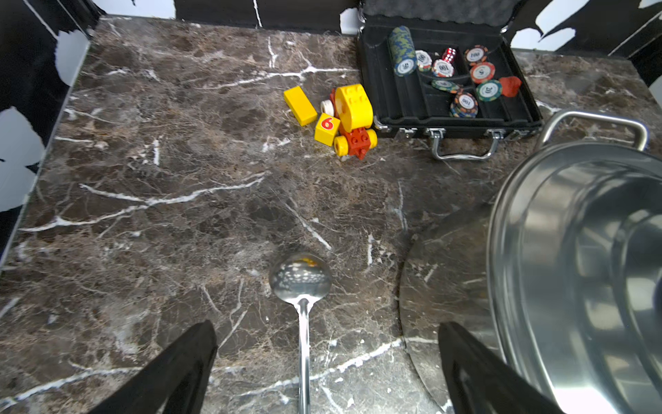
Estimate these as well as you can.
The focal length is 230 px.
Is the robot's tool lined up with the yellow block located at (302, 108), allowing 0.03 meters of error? no
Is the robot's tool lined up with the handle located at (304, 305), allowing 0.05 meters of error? no
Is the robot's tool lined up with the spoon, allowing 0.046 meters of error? no
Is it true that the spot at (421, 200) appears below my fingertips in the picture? no
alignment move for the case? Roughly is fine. 0.15 meters to the right / 0.04 meters up
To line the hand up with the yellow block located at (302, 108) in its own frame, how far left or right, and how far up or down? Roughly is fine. 0.04 meters to the left / 0.04 meters up
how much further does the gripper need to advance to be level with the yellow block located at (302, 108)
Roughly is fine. around 0.32 meters
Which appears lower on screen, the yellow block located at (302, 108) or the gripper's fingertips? the gripper's fingertips
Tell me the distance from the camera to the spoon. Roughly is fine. around 0.25 meters
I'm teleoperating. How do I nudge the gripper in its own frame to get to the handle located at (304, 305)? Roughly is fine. 0.02 meters to the left / 0.11 meters down / 0.11 meters forward
